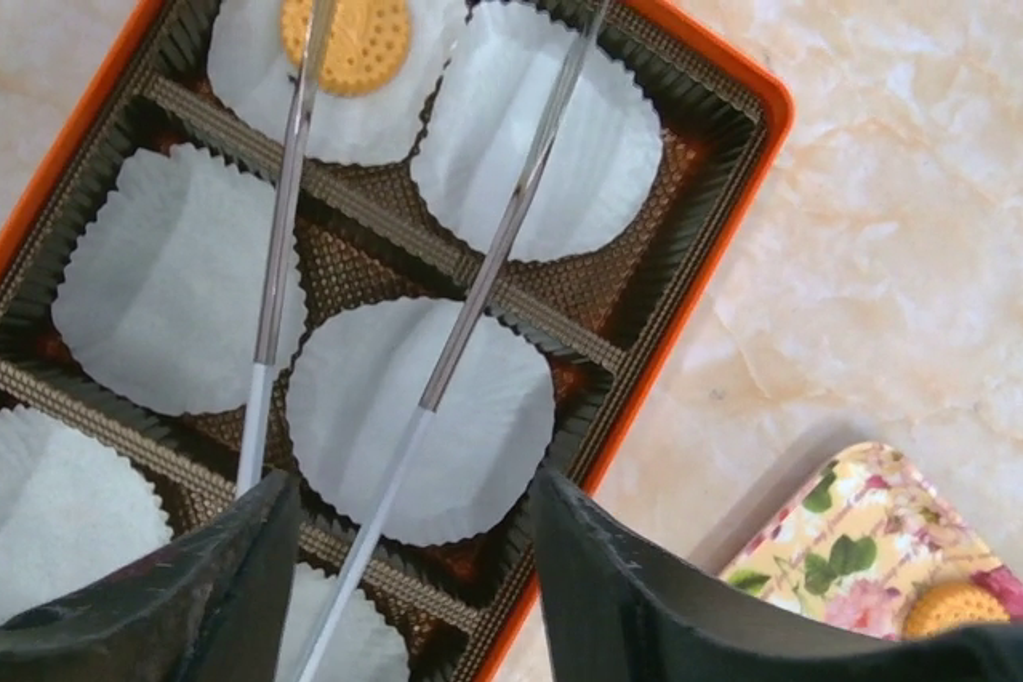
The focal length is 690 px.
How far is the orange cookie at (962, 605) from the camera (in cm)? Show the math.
Actual size ≈ 3.8 cm
Edge pixels: (908, 615), (996, 599)
Size in pixels = √((996 - 908)² + (615 - 599)²) = 89 px
Depth = focal length × actual size / size in pixels = 690 × 3.8 / 89 = 29.5 cm
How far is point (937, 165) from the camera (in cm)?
30.2
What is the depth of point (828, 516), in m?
0.299
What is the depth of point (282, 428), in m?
0.261
